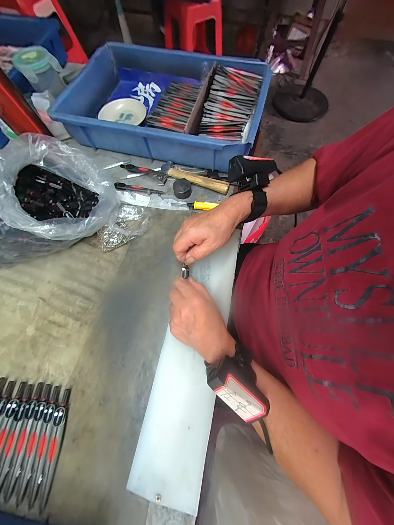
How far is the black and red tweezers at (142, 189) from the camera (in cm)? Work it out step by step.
Opposite edges: (114, 185), (164, 192)
True span across the line of sight ≈ 11.0 cm
Span in pixels = √((164 - 114)² + (192 - 185)²) = 50 px
Focal length ≈ 180 px
Depth = focal length · true span / span in pixels = 180 · 11.0 / 50 = 39.6 cm
